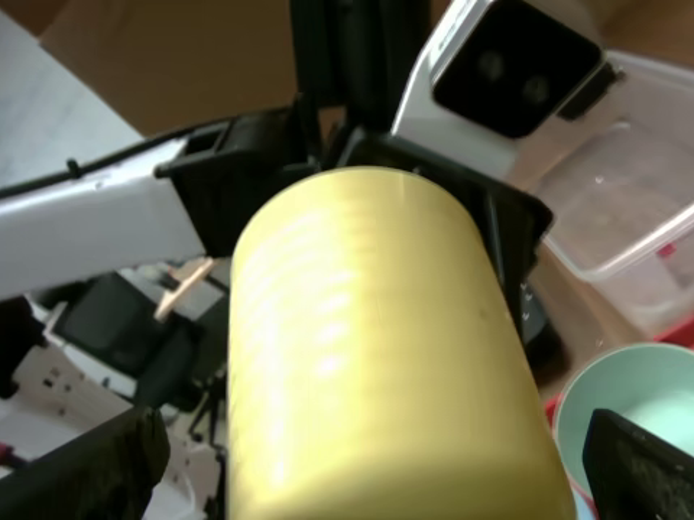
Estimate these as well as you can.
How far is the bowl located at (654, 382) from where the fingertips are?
33.1 centimeters.
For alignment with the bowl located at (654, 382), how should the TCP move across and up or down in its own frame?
Right 20.8 centimeters and down 15.5 centimeters.
